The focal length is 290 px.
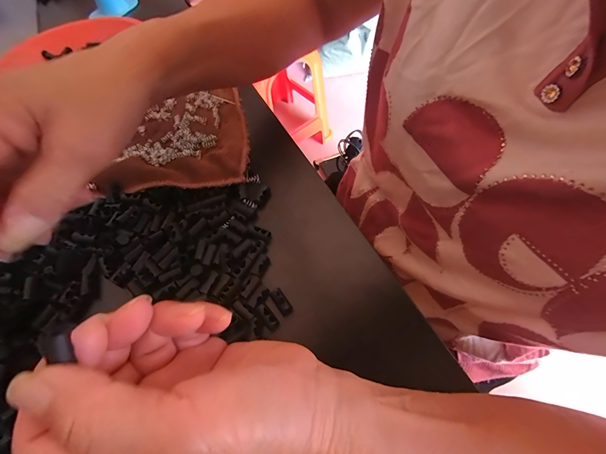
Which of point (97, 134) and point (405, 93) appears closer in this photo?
point (97, 134)

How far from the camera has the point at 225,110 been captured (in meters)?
0.324

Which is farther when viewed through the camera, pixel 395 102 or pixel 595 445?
pixel 395 102

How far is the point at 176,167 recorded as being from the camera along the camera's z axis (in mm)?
271

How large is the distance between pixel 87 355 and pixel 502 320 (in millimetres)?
273

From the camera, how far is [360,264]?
0.434m

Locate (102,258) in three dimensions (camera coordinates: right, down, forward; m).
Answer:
(-0.163, 0.025, 0.235)

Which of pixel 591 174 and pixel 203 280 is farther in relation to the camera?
pixel 203 280

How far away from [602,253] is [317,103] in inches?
46.24

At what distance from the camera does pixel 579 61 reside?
139mm

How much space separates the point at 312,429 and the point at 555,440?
115 mm

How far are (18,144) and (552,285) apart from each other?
0.303 metres

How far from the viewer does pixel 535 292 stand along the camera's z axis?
0.608ft

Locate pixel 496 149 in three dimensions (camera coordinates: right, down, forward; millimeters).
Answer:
(123, -49, 183)

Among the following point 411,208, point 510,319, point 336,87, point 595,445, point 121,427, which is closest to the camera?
point 121,427

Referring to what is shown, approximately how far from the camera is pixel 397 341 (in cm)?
36.2

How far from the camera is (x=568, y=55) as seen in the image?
148 mm

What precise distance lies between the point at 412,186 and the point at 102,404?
0.246 metres

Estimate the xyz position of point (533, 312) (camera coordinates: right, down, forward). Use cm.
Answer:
(15.8, 5.9, 19.8)

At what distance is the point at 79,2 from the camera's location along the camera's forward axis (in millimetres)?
532

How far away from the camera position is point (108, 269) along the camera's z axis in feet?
0.756

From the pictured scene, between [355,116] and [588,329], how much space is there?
1.350 m

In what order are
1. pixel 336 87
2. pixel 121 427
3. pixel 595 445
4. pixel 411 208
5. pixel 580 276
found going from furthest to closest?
pixel 336 87 → pixel 411 208 → pixel 580 276 → pixel 595 445 → pixel 121 427
